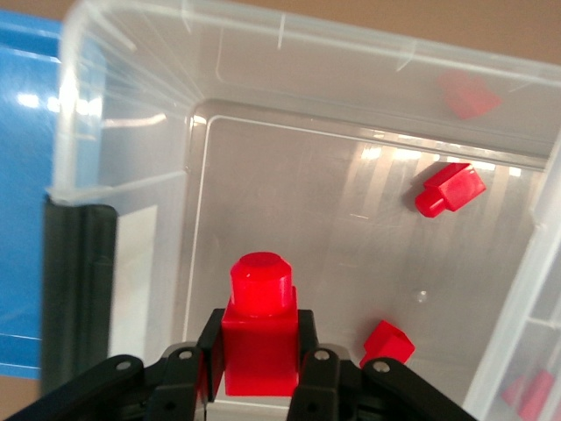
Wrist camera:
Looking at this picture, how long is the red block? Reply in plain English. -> At its longest, the red block measures roughly 6.0 centimetres.
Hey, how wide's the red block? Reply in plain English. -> A grasp on the red block requires a jaw opening of about 3.1 centimetres.
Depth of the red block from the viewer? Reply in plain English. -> The depth of the red block is 13.7 centimetres.
